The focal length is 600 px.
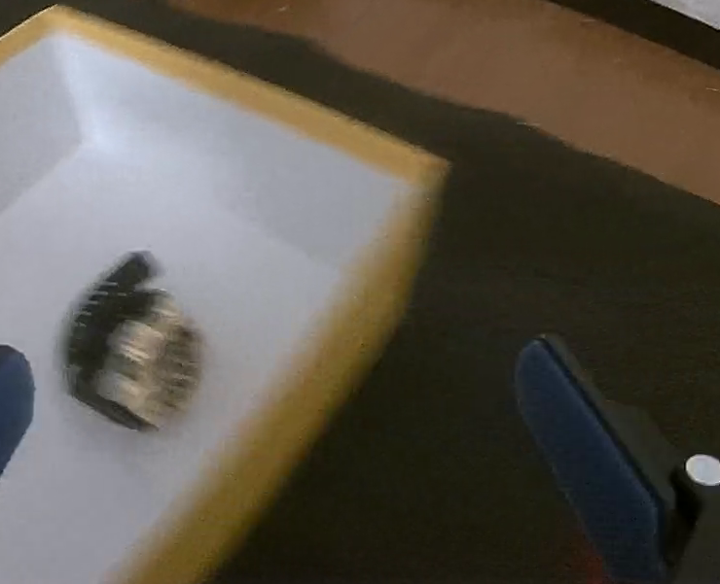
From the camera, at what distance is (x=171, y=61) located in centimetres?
26.3

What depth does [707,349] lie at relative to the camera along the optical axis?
32.1 centimetres

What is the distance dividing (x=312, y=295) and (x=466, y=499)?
0.434 feet

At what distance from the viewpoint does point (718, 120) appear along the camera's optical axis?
46.12 inches

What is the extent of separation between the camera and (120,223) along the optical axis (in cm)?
33.2

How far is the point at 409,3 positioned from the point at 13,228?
124.0 centimetres

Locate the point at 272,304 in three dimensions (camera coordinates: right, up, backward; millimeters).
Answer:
(-45, -7, -312)

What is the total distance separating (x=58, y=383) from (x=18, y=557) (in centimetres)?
9.5

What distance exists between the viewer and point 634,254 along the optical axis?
14.04 inches

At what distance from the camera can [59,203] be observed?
0.34 meters

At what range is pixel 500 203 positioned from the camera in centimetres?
37.2

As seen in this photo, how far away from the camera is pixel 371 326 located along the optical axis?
275mm

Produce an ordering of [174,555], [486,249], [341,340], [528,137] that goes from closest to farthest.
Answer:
[174,555] < [341,340] < [486,249] < [528,137]

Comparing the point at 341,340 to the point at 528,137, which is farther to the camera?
the point at 528,137

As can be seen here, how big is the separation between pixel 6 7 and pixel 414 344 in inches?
19.88

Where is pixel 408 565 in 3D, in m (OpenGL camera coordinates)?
(0.025, -0.125, -0.251)

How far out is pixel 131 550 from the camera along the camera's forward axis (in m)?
0.24

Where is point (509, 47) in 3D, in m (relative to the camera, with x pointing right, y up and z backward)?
(0.353, 0.539, -1.246)

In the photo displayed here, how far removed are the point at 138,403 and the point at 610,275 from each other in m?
0.27

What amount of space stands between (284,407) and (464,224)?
20.4 cm

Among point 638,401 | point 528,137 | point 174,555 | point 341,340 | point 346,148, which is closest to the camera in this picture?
point 174,555

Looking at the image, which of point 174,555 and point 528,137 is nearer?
point 174,555

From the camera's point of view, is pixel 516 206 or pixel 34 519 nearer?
pixel 34 519
